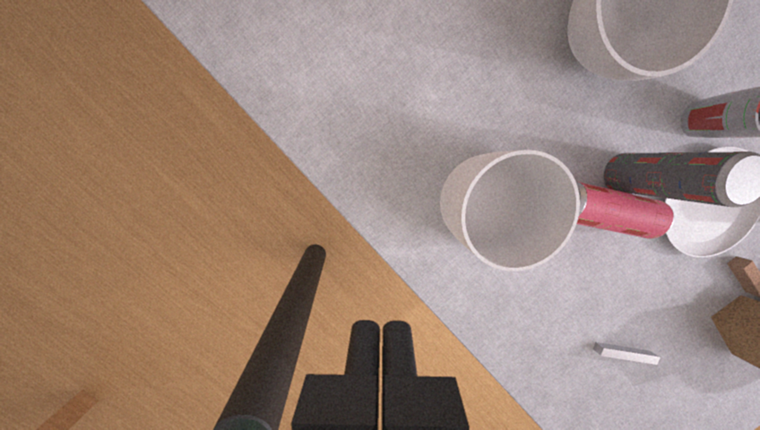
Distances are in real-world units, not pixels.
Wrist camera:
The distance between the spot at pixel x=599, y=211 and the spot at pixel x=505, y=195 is 108 mm.
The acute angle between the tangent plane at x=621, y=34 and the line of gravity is 90 degrees.
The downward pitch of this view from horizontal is 77 degrees.
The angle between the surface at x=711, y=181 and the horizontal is 90 degrees.
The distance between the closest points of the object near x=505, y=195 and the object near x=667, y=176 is 103 mm.
